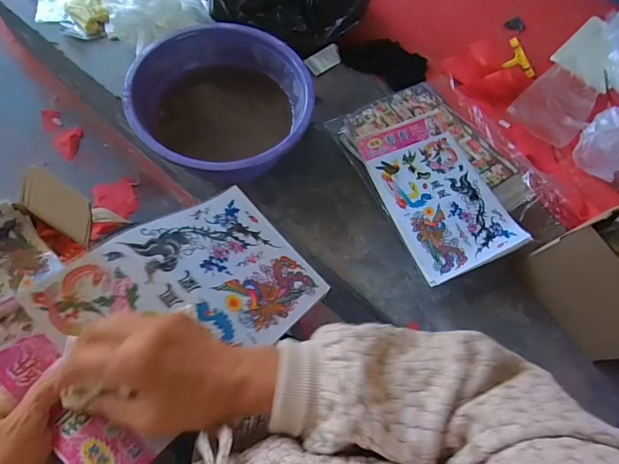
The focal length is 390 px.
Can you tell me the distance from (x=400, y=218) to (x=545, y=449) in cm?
46.3

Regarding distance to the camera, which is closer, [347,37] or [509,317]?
[509,317]

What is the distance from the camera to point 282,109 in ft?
2.327

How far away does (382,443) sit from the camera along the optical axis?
243 mm

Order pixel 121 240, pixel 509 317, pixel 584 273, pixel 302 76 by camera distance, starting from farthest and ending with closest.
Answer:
pixel 302 76, pixel 509 317, pixel 584 273, pixel 121 240

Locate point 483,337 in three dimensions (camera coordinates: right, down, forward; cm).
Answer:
(12.6, 7.7, 28.6)

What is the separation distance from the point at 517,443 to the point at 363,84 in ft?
2.347

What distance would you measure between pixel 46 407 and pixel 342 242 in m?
0.469

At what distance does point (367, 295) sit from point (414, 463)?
381 mm

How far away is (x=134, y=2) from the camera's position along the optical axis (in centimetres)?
68.4

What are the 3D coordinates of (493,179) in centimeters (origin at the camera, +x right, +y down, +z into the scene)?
(31.7, -9.1, 67.9)

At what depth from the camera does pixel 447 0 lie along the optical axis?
1.054 meters

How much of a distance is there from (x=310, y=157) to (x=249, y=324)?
421 millimetres

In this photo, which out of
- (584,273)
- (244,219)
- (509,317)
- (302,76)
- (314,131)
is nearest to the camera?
(244,219)

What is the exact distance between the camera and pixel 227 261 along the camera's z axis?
39.5 cm

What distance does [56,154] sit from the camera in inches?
34.46

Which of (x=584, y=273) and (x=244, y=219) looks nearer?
(x=244, y=219)

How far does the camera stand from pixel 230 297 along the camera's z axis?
1.196ft

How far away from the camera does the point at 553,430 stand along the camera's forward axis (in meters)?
0.216

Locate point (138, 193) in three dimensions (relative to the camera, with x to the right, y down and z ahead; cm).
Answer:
(-36.4, -8.2, 84.1)

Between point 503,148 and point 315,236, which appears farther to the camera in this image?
point 503,148

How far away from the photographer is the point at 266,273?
16.24 inches

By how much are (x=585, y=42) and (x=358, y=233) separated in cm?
71.7
